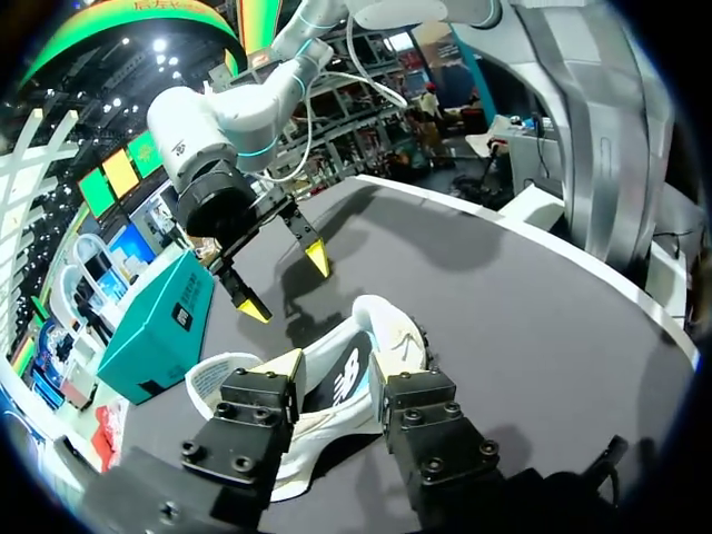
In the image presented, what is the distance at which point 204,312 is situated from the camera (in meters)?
0.512

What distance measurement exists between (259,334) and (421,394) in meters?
0.364

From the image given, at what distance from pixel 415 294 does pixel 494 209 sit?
149.7 cm

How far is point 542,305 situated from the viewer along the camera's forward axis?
0.661ft

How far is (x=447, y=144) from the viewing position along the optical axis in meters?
3.036

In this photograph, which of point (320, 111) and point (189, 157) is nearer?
point (189, 157)

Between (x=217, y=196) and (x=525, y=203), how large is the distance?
37.12 inches

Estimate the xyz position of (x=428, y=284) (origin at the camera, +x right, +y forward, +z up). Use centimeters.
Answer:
(11.6, 31.5, -2.8)

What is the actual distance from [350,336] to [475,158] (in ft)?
9.661

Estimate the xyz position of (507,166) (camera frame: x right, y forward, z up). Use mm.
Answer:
(1453, 1608, 881)

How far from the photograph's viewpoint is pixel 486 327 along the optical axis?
22.3 centimetres

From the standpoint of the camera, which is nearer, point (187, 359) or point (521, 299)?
point (521, 299)

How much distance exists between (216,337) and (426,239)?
1.518 feet

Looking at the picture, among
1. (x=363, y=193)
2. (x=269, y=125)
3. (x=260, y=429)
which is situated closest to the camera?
(x=260, y=429)

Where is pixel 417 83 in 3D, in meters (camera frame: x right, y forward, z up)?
(1.485, 3.632, 3.722)

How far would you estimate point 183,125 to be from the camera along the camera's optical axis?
0.208 m

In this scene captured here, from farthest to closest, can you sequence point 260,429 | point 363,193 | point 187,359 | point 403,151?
point 403,151 > point 363,193 > point 187,359 > point 260,429

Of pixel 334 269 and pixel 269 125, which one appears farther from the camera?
pixel 334 269

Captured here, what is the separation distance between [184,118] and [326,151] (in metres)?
2.172

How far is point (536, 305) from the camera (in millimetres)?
206

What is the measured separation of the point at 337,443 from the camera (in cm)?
19.0

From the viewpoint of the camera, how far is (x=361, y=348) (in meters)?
0.183

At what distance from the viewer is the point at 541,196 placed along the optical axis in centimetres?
65.4
